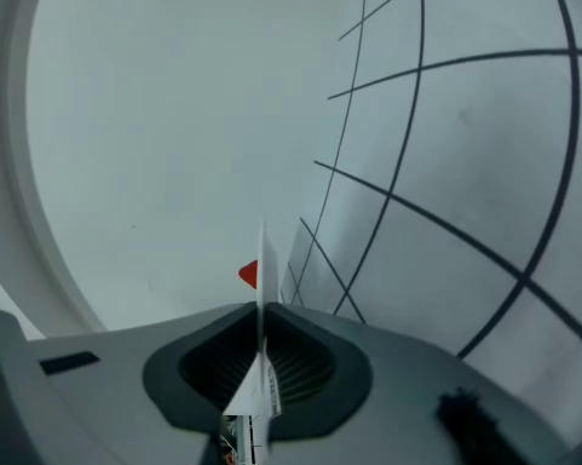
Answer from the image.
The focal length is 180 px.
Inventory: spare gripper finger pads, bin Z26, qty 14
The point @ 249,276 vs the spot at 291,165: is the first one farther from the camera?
no
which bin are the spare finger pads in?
The spare gripper finger pads are in bin Z26.
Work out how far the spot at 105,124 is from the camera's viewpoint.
168 mm from the camera.
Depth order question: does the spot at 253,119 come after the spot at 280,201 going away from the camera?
no
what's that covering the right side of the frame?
It's a white surface marked with a grid of dark lines.
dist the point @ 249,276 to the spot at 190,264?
It's about 236 mm.
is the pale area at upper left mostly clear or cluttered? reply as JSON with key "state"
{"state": "mostly clear"}
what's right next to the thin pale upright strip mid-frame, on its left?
a small red object
